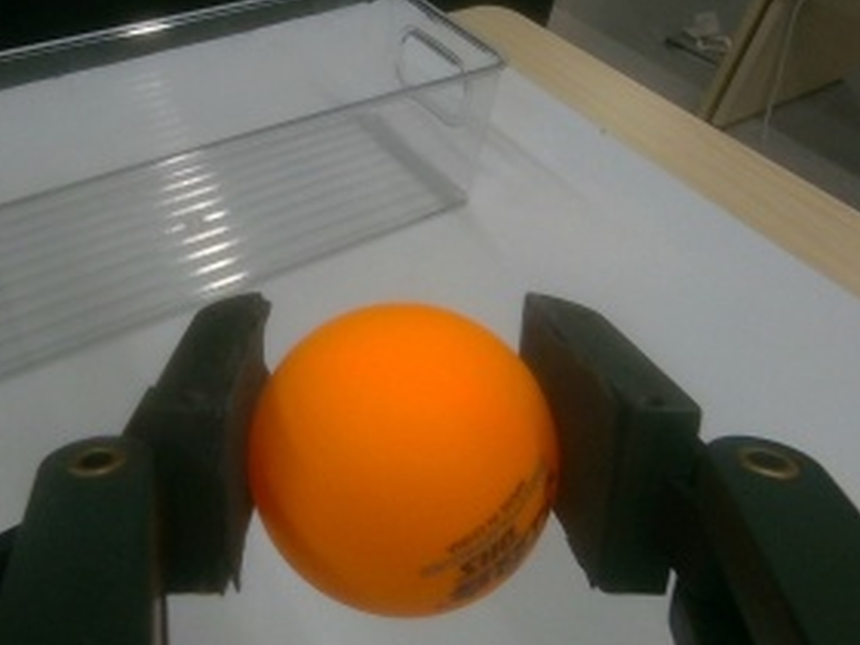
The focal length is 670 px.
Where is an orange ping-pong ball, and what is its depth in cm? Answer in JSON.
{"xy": [400, 453], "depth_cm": 7.4}
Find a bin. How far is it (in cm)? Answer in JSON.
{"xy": [127, 176], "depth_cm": 21.7}
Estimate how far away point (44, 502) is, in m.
0.062
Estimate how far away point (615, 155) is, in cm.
36.0
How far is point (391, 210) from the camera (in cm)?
30.5
